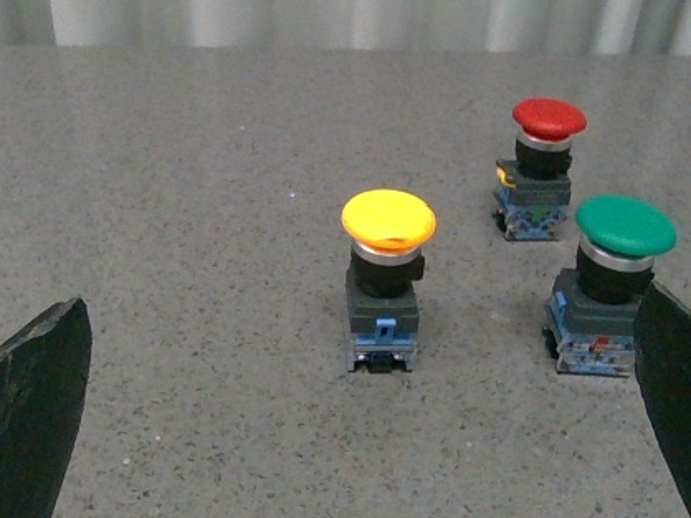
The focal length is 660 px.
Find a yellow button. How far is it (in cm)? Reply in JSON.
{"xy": [392, 222], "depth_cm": 27.1}
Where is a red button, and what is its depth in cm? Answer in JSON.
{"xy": [549, 119], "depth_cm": 34.8}
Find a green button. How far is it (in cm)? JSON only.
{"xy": [624, 224], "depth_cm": 26.2}
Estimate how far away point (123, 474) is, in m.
0.25
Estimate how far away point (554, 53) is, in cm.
66.4
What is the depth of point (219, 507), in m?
0.24
